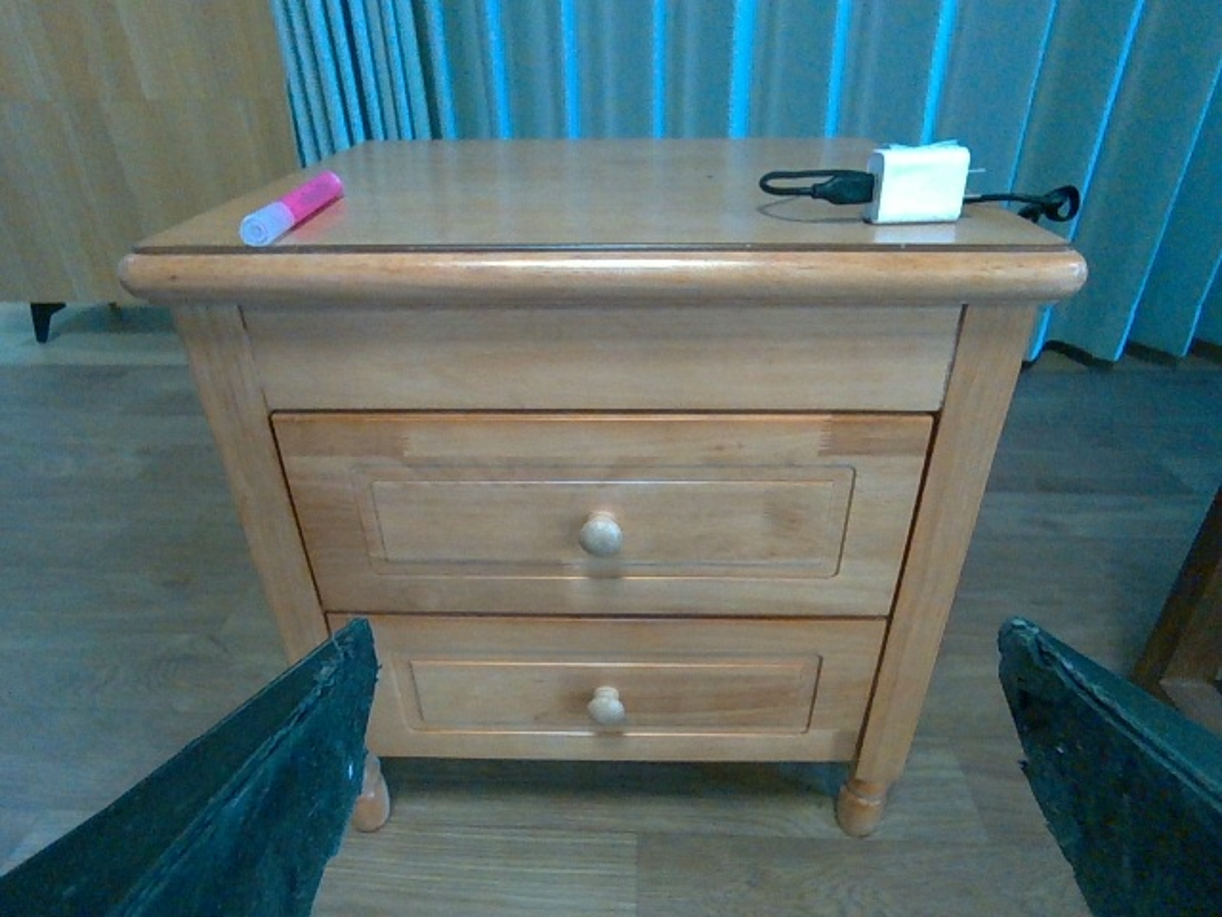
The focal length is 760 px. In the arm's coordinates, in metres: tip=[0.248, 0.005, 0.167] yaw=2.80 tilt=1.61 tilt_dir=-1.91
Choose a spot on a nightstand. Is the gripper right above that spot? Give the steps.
Nightstand: pixel (571, 356)
Spot straight below the gripper: below the image
Gap right in the image ≈ -0.033 m
Gap up in the image ≈ 0.308 m
Image right, in the arm's axes = (cos(yaw), sin(yaw)) = (cos(2.80), sin(2.80)) = (-0.942, 0.335)
Image up, in the arm's axes = (-sin(yaw), cos(yaw)) = (-0.335, -0.942)
Move = gap right × image right + gap up × image up = -0.033 × (-0.942, 0.335) + 0.308 × (-0.335, -0.942) = (-0.072, -0.301) m
Goal = tip + move = (0.248, 0.005) + (-0.072, -0.301) = (0.176, -0.296) m
Length of the move = √((-0.072)² + (-0.301)²) = 0.309 m
Lined up (within 0.02 m)? 0.309 ≥ 0.02, so no
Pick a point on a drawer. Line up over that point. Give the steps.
Drawer: pixel (476, 518)
Spot straight below the gripper: below the image
Gap right in the image ≈ -0.097 m
Gap up in the image ≈ 0.315 m
Image right, in the arm's axes = (cos(yaw), sin(yaw)) = (cos(2.80), sin(2.80)) = (-0.942, 0.335)
Image up, in the arm's axes = (-sin(yaw), cos(yaw)) = (-0.335, -0.942)
Move = gap right × image right + gap up × image up = -0.097 × (-0.942, 0.335) + 0.315 × (-0.335, -0.942) = (-0.014, -0.329) m
Goal = tip + move = (0.248, 0.005) + (-0.014, -0.329) = (0.234, -0.324) m
Length of the move = √((-0.014)² + (-0.329)²) = 0.329 m
Already lined up (within 0.02 m)? 0.329 ≥ 0.02, so no
